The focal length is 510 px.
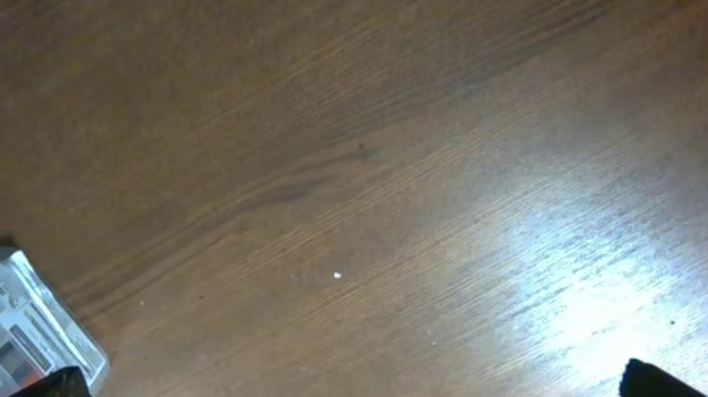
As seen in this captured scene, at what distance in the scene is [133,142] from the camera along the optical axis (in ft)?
1.027

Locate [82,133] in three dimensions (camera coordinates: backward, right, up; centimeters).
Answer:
(-30.9, -16.7, 4.0)

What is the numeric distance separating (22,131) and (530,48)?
318 millimetres

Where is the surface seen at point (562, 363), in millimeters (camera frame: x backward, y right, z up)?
(-375, 152, -121)

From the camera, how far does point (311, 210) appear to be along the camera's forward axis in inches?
13.13

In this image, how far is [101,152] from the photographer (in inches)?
12.30

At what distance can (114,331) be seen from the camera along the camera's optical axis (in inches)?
13.30

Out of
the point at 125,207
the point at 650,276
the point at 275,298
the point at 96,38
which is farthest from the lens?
the point at 650,276

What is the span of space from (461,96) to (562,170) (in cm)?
8.6

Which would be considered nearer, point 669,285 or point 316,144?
point 316,144

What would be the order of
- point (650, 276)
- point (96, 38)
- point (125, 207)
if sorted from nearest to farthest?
point (96, 38) → point (125, 207) → point (650, 276)

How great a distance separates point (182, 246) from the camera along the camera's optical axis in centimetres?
33.0

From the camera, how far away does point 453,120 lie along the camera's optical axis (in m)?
0.330

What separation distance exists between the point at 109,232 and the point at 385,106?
0.638ft

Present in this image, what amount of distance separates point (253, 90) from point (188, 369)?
0.643ft

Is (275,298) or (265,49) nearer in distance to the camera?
(265,49)

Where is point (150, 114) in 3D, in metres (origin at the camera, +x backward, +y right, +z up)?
(-0.311, -0.125, 0.052)

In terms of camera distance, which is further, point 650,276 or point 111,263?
point 650,276

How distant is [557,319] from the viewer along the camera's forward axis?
0.368 m

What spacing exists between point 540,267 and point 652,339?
10.8 centimetres

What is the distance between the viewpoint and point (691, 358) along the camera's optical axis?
385 millimetres

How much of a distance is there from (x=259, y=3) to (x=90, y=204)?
0.164m

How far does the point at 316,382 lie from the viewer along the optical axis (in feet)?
1.182
